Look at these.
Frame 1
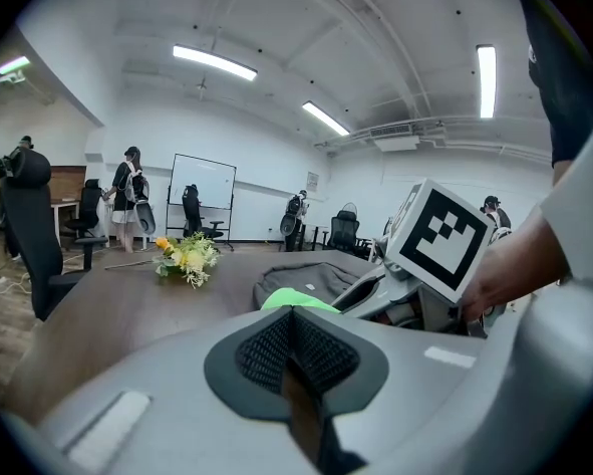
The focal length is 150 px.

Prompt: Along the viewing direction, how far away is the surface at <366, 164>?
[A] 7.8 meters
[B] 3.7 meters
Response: [B] 3.7 meters

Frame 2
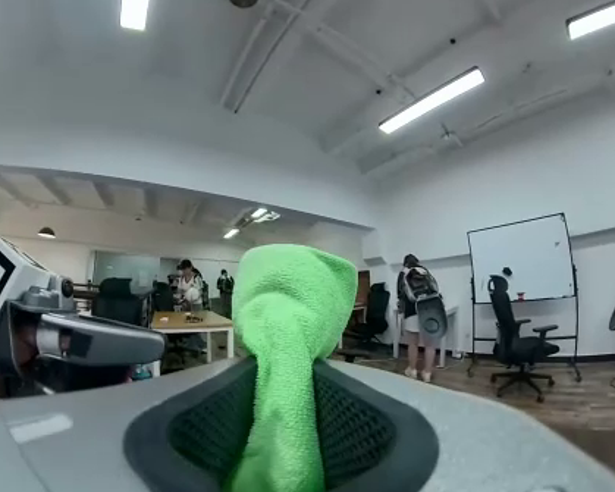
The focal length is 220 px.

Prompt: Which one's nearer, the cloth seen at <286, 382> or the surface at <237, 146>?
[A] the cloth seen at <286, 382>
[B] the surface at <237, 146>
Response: [A] the cloth seen at <286, 382>

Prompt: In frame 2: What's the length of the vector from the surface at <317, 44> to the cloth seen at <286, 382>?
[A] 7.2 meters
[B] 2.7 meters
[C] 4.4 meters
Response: [B] 2.7 meters

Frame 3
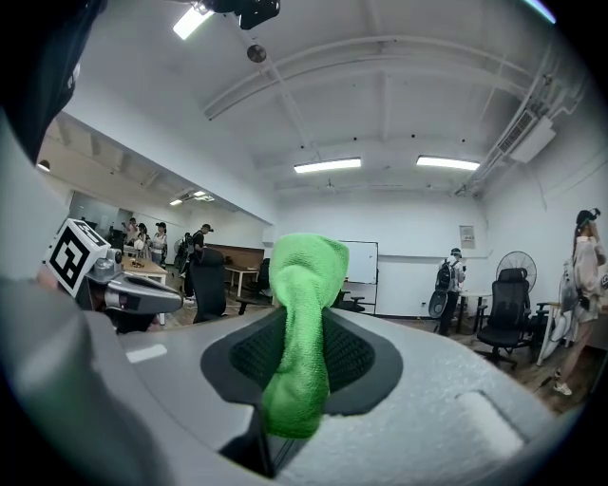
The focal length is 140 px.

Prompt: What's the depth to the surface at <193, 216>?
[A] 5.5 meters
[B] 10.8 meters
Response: [A] 5.5 meters

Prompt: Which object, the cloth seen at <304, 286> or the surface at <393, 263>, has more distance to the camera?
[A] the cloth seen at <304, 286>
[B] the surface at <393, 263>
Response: [B] the surface at <393, 263>

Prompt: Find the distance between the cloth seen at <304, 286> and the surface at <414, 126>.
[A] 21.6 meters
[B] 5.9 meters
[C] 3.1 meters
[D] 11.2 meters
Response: [C] 3.1 meters

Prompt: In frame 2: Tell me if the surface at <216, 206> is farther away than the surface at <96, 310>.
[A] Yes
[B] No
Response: [A] Yes

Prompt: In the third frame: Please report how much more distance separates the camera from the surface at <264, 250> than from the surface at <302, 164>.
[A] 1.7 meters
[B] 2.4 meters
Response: [A] 1.7 meters

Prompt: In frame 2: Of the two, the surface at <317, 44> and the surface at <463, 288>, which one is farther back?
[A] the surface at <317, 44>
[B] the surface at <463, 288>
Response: [B] the surface at <463, 288>

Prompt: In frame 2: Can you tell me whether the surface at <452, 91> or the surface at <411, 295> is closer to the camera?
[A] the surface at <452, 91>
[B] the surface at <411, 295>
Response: [A] the surface at <452, 91>

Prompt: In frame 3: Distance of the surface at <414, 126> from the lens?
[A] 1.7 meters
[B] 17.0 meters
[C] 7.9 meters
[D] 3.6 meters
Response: [A] 1.7 meters

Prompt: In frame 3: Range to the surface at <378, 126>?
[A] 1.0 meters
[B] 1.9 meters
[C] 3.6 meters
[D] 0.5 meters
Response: [B] 1.9 meters

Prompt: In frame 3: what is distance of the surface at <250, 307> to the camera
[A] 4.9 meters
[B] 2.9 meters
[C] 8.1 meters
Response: [B] 2.9 meters

